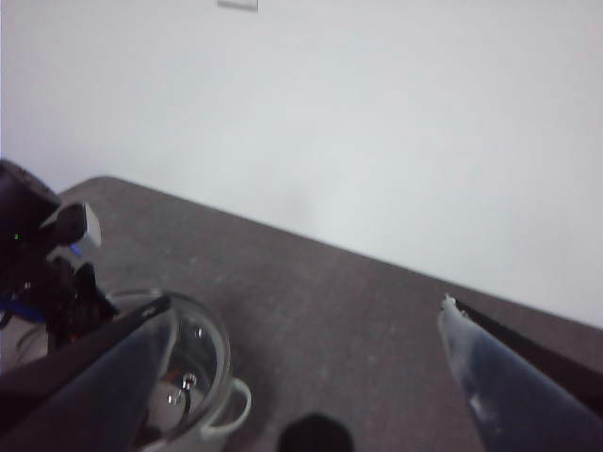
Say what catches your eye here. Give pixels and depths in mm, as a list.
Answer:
- pot (203, 377): 559 mm

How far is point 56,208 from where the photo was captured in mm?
365

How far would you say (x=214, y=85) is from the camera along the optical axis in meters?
0.859

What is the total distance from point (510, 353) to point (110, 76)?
1030 mm

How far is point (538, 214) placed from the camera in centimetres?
75.5

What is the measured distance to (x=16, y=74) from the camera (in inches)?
40.34

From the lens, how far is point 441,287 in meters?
0.879

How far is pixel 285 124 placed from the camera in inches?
33.29

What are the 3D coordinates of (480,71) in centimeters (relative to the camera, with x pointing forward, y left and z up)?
(67.2, -27.0, 24.2)

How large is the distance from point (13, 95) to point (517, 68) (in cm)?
113.6

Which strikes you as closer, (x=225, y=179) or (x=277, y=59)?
(x=277, y=59)

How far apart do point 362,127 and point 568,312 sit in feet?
1.772

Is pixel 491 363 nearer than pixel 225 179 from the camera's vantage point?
Yes

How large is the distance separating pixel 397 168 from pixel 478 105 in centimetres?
17.7

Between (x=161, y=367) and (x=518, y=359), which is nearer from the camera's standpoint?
(x=518, y=359)

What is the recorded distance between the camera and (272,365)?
67.4 cm

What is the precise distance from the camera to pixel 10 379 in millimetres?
78

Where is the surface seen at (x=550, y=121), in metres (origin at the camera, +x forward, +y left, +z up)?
(0.671, -0.380, 0.162)
